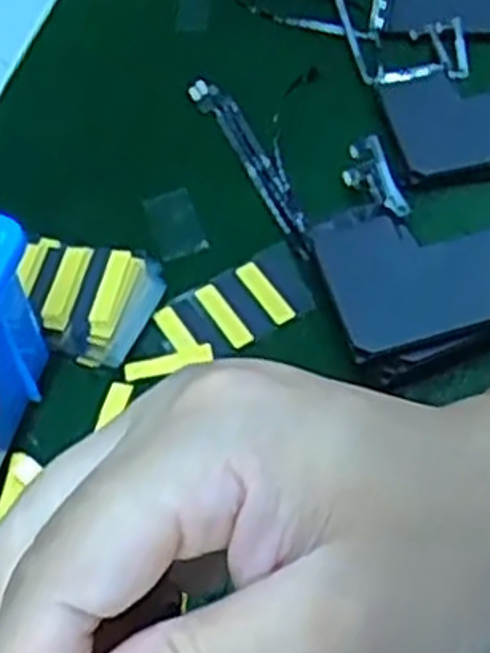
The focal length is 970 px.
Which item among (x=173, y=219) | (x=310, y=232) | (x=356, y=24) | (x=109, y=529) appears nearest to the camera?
(x=109, y=529)

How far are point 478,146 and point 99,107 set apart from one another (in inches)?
6.57

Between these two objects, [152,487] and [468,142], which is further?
[468,142]

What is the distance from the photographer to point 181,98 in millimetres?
416

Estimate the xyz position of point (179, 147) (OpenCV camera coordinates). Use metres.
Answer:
(-0.027, -0.073, 0.405)

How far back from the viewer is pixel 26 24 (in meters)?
0.457

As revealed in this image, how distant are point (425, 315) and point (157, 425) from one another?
6.27 inches

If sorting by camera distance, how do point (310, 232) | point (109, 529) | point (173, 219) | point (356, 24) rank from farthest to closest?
point (356, 24) → point (173, 219) → point (310, 232) → point (109, 529)

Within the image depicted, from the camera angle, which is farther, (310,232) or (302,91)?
(302,91)

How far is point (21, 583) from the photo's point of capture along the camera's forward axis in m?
0.155

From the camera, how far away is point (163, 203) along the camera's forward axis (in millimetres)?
379

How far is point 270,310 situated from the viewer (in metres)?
0.340

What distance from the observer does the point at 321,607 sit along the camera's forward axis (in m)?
0.151

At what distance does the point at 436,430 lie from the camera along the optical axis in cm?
17.5

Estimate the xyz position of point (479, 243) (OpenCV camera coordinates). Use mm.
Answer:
(79, -28, 325)

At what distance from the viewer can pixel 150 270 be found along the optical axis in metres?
0.344

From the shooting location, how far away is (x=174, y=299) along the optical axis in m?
0.350

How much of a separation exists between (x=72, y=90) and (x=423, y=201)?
6.71 inches

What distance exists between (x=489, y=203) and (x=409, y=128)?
0.044m

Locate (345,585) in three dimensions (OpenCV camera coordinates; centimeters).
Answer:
(1.6, 4.1, 15.2)

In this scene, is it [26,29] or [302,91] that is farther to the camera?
[26,29]

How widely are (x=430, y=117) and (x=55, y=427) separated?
0.603 ft

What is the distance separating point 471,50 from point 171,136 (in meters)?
0.133
